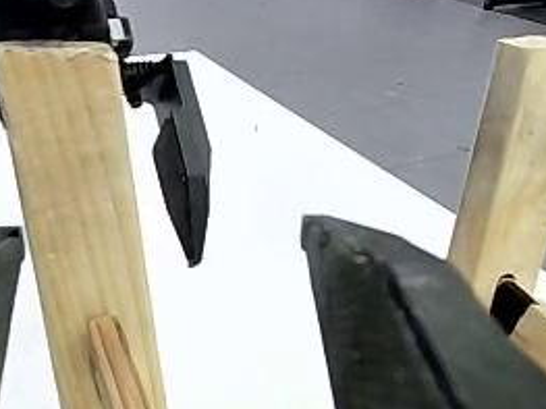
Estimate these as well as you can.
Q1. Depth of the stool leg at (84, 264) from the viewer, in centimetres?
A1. 17.3 cm

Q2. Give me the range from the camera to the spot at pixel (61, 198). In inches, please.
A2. 6.6 in

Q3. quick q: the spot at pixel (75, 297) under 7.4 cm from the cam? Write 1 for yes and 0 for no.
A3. 0

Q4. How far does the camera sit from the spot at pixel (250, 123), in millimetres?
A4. 645 mm

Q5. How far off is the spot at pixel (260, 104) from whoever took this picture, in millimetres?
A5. 683 mm

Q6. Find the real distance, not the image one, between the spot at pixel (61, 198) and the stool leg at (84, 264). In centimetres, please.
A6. 2.0 cm

